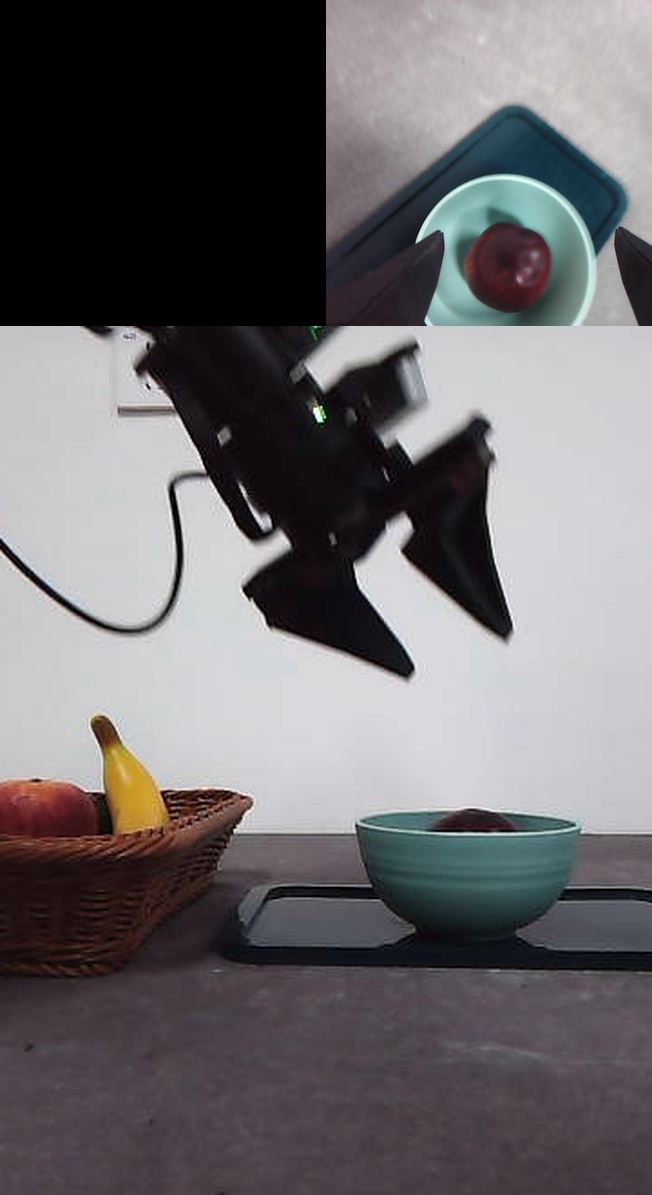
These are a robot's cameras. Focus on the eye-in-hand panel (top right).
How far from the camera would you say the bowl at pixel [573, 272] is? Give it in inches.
~9.0 inches.
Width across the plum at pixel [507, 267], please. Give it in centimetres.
~6.0 centimetres.
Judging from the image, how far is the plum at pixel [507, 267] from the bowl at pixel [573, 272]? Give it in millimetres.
~55 millimetres.
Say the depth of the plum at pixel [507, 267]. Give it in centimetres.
~20.5 centimetres.
